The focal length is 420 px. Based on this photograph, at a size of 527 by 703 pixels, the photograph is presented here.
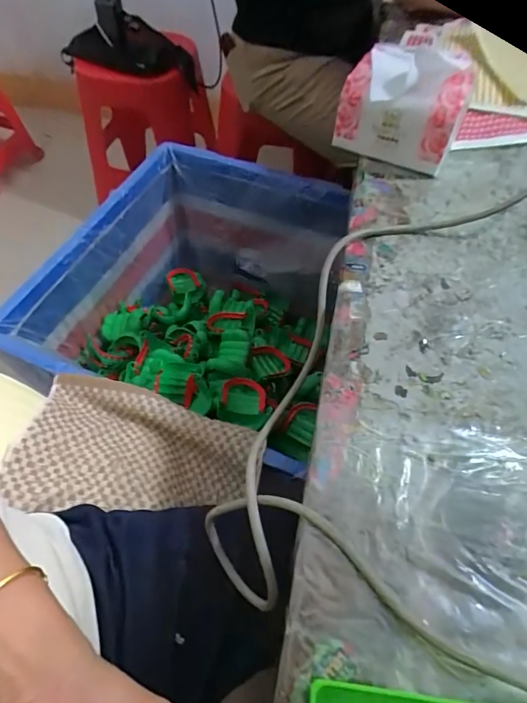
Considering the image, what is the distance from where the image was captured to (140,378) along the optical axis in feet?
2.51

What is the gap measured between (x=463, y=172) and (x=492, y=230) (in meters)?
0.09

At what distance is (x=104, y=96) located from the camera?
1057mm

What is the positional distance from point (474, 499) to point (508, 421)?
0.239 ft

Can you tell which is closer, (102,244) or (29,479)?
(29,479)

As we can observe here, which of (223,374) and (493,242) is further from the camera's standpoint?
(223,374)

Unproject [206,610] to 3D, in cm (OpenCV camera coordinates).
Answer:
(-5.1, 23.0, 37.5)

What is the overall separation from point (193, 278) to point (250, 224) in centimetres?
19.3

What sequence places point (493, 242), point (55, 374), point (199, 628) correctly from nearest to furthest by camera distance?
point (199, 628) < point (493, 242) < point (55, 374)

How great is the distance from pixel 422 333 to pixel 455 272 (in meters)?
0.08

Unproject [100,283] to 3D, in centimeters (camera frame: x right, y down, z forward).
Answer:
(-34.1, -14.2, 88.3)

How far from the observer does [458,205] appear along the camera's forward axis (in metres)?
0.46

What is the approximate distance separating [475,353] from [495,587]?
6.95 inches

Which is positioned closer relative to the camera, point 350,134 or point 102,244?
point 350,134

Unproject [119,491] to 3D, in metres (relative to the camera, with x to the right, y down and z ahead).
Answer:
(-0.179, 0.173, 0.524)

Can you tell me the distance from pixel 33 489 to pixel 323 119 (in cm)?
72.9

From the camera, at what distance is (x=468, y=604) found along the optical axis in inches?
10.25

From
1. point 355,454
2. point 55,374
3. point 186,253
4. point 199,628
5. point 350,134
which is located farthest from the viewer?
point 186,253

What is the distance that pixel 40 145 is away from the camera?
5.199 feet

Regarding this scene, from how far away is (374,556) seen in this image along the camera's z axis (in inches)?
10.83

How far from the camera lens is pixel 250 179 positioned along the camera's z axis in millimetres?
884

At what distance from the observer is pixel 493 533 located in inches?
11.06

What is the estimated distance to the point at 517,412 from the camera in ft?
1.08
